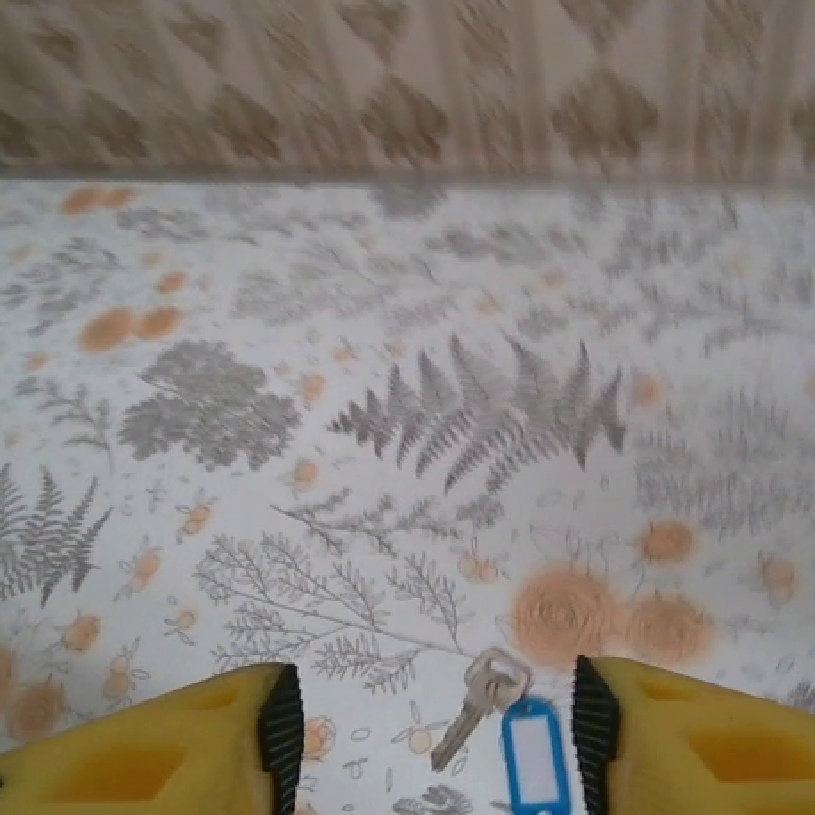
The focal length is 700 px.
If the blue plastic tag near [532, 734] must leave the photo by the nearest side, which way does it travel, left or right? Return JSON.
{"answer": "right"}

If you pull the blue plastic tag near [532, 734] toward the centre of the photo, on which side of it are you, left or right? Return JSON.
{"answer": "left"}

